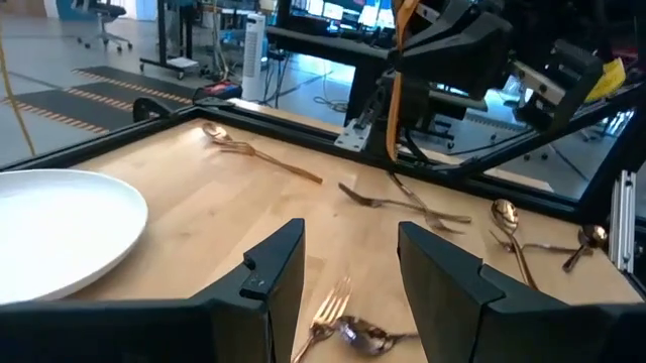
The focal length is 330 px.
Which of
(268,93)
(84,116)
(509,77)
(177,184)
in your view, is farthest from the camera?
(268,93)

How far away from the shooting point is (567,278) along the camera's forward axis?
1.308 ft

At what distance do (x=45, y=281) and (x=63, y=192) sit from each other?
130 millimetres

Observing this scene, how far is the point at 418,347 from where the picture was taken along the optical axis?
0.902 ft

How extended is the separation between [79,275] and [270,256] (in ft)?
0.802

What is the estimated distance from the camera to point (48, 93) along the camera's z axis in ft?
9.052

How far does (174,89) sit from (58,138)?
1.513m

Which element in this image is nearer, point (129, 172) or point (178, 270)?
point (178, 270)

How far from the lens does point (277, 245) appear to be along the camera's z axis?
0.282ft

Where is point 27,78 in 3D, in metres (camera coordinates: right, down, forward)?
(-2.715, -0.973, 2.948)

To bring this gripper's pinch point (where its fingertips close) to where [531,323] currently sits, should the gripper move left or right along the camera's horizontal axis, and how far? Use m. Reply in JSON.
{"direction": "right", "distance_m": 0.021}

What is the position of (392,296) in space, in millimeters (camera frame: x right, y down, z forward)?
(65, 110, 321)

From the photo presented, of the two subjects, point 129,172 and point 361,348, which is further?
point 129,172

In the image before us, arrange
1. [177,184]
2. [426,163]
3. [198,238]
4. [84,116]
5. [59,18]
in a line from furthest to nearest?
[59,18] > [84,116] > [426,163] > [177,184] > [198,238]

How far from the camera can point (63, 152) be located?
40.9 cm

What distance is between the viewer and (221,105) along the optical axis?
0.672 meters

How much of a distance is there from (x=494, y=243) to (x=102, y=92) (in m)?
3.548

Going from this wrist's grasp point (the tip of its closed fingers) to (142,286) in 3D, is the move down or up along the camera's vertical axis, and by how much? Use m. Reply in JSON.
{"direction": "down", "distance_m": 0.068}

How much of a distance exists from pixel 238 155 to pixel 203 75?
398.7cm

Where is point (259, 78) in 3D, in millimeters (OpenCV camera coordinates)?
(-657, -1064, 3252)

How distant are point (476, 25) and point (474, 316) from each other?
0.250 meters

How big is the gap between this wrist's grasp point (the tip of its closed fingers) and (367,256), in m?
0.268

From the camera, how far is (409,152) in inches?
25.06

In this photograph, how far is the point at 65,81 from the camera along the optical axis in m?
3.073

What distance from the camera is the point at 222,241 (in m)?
0.346

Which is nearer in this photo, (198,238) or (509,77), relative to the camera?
(509,77)

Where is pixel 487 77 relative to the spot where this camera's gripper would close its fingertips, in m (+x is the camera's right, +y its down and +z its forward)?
(0.115, -0.103, 0.143)
